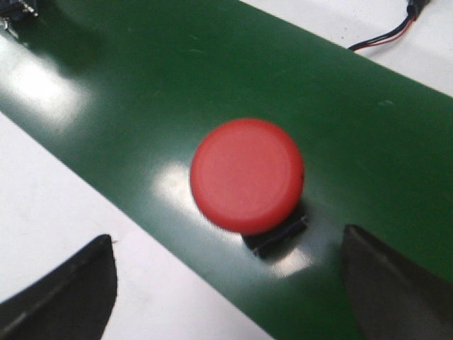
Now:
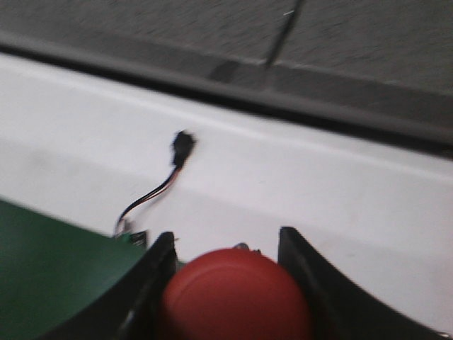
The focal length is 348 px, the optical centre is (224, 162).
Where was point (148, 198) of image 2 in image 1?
[374, 44]
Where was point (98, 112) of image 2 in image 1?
out of view
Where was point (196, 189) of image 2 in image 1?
[435, 49]
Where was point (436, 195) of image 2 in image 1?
out of view
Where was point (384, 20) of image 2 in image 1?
out of view
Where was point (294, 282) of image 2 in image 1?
on the gripper
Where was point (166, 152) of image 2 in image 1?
out of view
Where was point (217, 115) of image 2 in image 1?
out of view
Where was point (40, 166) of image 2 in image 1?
out of view
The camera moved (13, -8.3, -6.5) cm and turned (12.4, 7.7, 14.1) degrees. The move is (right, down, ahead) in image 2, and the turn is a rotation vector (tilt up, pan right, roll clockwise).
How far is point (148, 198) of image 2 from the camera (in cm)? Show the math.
Same point in image 1: (374, 44)
Lens distortion: small
With the camera's turn undone = (374, 44) rotated by (-12.4, -7.7, -14.1) degrees = (294, 102)
Disparity in x = 294 - 148 = 146 px
Pixels from centre = 294 - 224 = 70 px
Depth = (focal length * move right - pixels from centre * move ahead) / disparity = (348 * 13 - 70 * (-6.5)) / 146 = (4524 - (-455)) / 146 = 4979 / 146 = 34.1 cm
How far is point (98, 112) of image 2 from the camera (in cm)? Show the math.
Same point in image 1: out of view, so can't triangulate
Estimated depth ~ 42.4 cm
